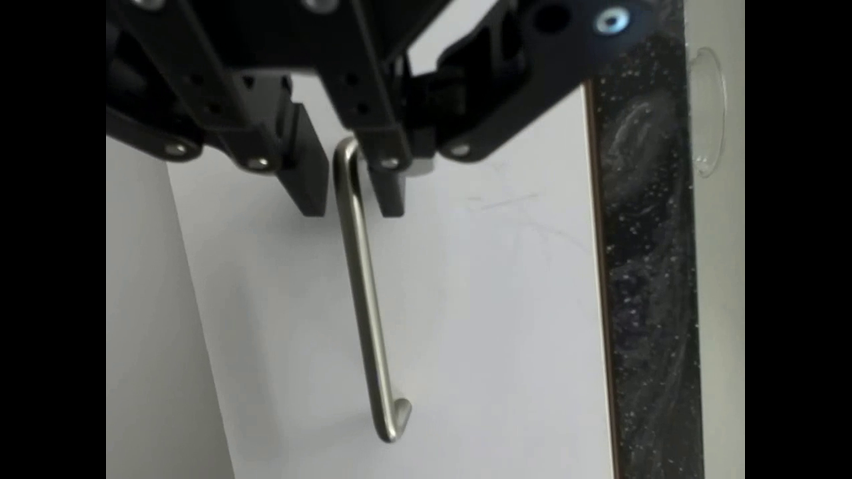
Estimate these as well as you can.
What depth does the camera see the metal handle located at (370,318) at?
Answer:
15 cm
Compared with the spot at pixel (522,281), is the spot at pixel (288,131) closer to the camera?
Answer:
yes
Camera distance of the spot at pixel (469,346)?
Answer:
18 cm
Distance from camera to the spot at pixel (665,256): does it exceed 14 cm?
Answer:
yes
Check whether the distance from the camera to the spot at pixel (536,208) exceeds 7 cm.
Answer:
yes
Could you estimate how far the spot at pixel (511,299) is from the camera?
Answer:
17 cm
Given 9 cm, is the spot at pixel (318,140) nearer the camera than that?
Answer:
no
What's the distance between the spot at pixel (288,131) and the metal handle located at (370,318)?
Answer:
6 cm
